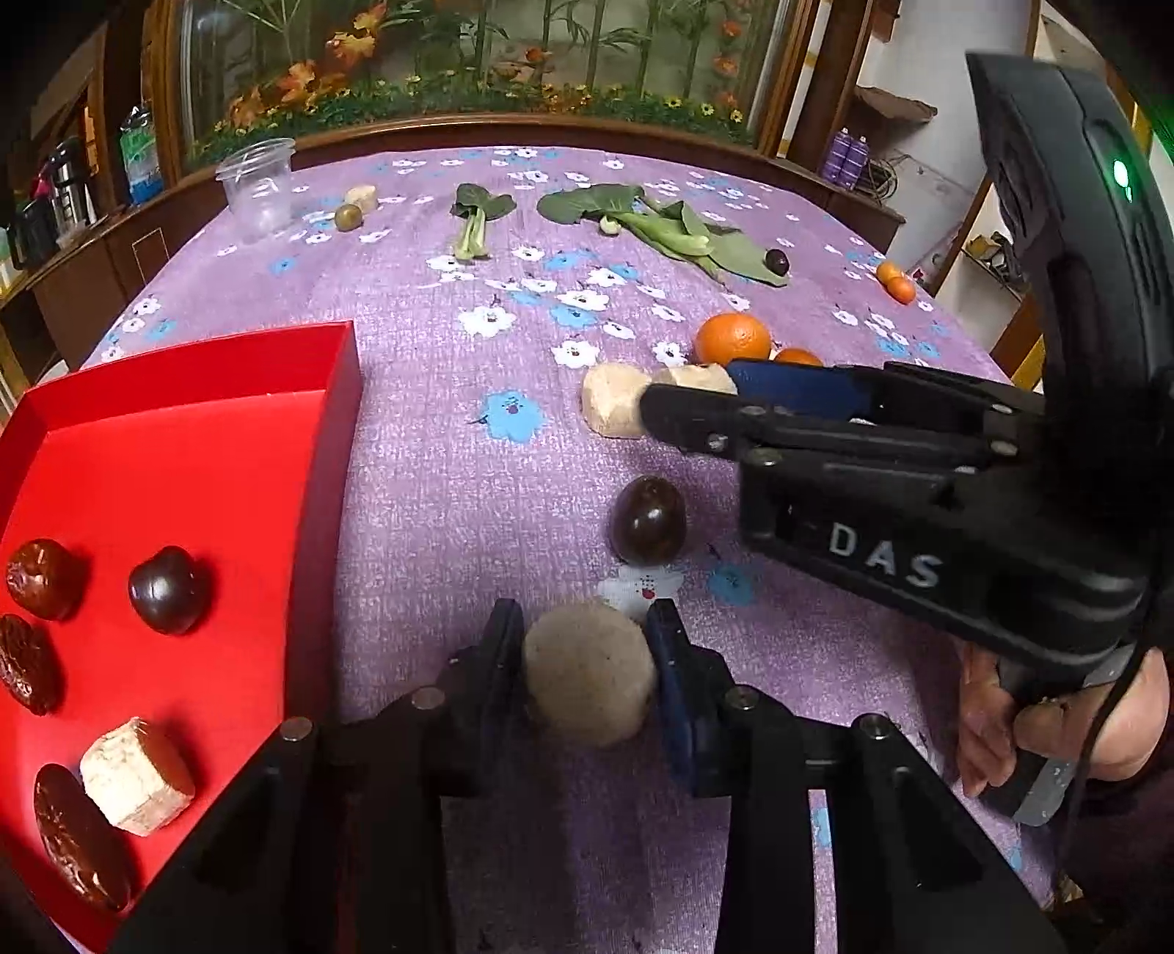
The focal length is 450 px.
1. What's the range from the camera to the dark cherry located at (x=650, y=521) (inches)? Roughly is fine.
Around 5 inches.
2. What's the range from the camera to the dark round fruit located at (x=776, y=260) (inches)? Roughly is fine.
Around 12 inches.
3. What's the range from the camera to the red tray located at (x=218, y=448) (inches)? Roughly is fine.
Around 5 inches.
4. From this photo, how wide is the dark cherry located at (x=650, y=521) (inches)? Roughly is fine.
Around 1 inch.
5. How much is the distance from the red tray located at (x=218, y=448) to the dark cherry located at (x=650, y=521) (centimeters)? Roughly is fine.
Around 17 centimeters.
